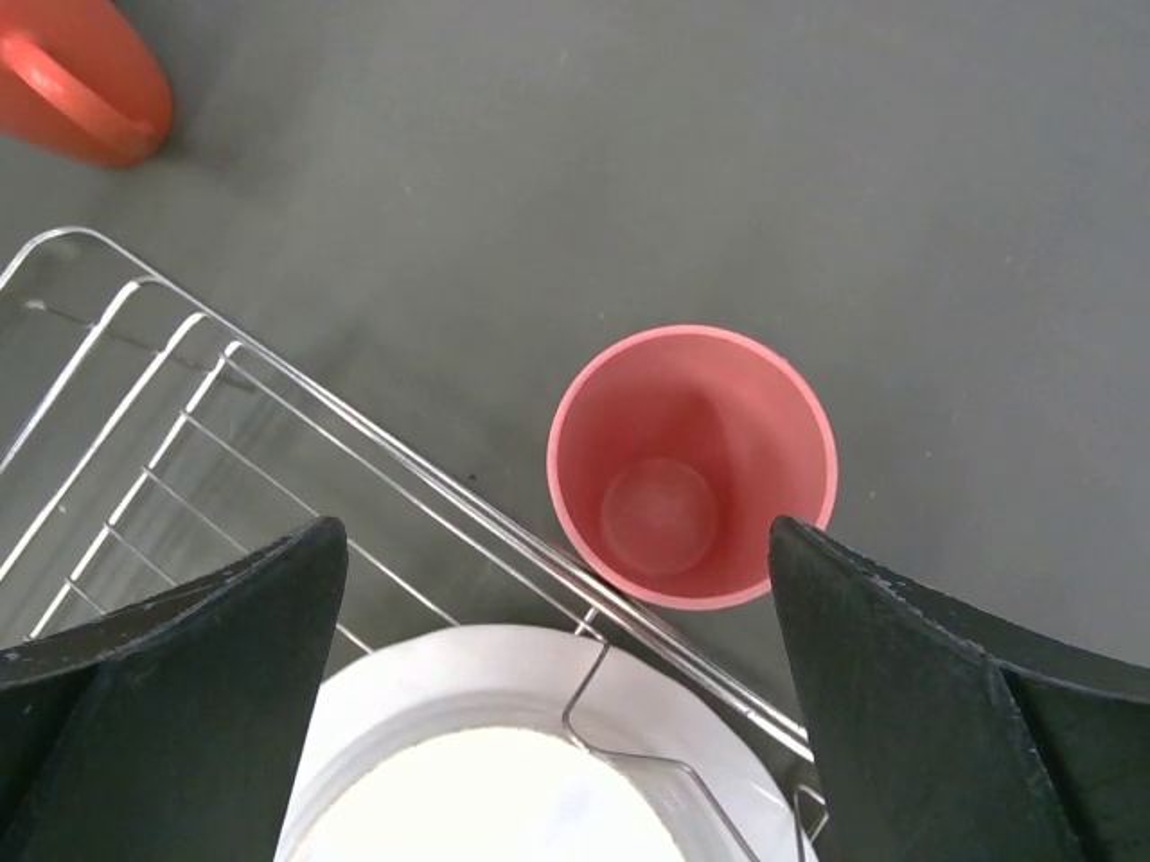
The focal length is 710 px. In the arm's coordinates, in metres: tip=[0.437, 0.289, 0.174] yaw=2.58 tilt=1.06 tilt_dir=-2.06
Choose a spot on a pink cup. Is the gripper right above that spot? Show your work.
Pink cup: at (692, 439)
Spot straight below the gripper: (578, 540)
Offset right in the image ≈ 0.035 m
Offset up in the image ≈ 0.042 m
Image right, in the arm's axes = (cos(yaw), sin(yaw)) = (cos(2.58), sin(2.58)) = (-0.846, 0.533)
Image up, in the arm's axes = (-sin(yaw), cos(yaw)) = (-0.533, -0.846)
Move = offset right · image right + offset up · image up = 0.035 · (-0.846, 0.533) + 0.042 · (-0.533, -0.846) = (-0.052, -0.017) m
New position = tip + move = (0.437, 0.289) + (-0.052, -0.017) = (0.385, 0.272) m
Length of the move = √((-0.052)² + (-0.017)²) = 0.055 m
Lined up (within 0.02 m)? 0.055 ≥ 0.02, so no
